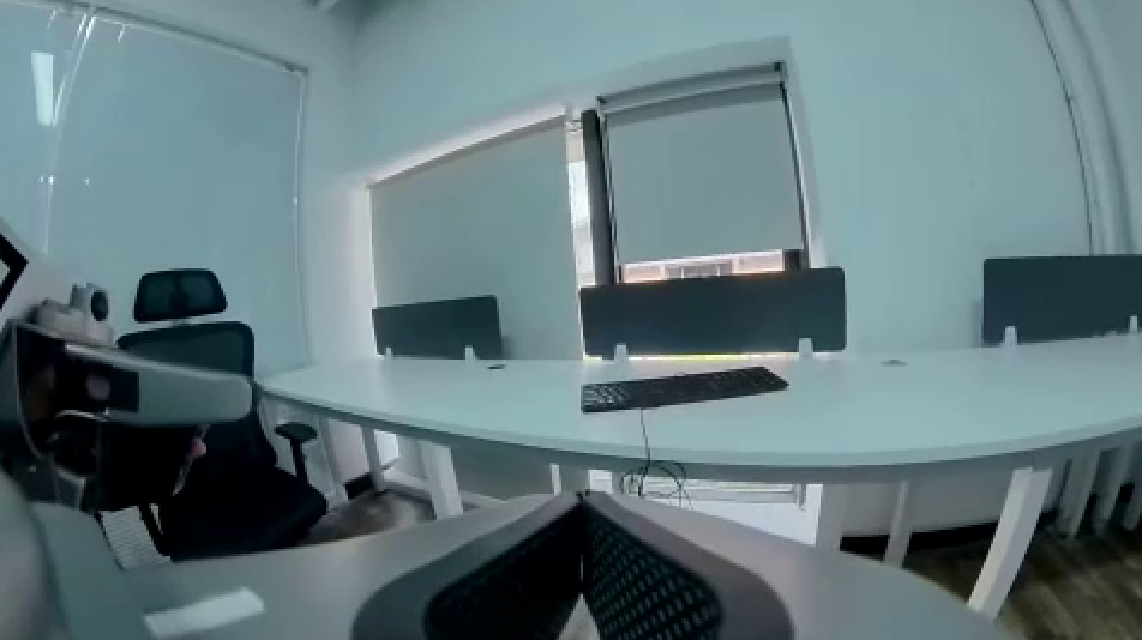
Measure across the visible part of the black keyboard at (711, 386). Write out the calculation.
Actual size ≈ 44.0 cm
Edge pixels: (580, 400), (783, 379)
Size in the image = √((783 - 580)² + (400 - 379)²) = 204 px
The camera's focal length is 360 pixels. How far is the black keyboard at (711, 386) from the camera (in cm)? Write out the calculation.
Depth = focal length × actual size / size in the image = 360 × 44.0 / 204 = 77.6 cm
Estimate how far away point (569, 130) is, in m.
1.384
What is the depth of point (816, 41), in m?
0.880
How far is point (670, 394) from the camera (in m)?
0.723
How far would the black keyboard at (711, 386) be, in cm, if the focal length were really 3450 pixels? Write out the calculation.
Depth = focal length × actual size / size in the image = 3450 × 44.0 / 204 = 744.1 cm
